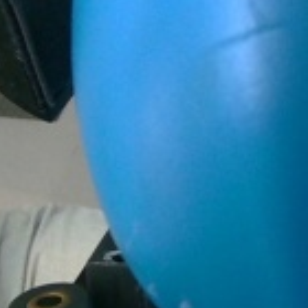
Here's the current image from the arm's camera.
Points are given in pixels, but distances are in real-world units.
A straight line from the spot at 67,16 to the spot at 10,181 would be 130 cm long.
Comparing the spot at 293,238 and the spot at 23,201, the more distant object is the spot at 23,201.
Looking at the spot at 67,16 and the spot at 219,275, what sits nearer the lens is the spot at 219,275.
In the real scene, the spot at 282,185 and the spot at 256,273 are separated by 1 cm, point to point.
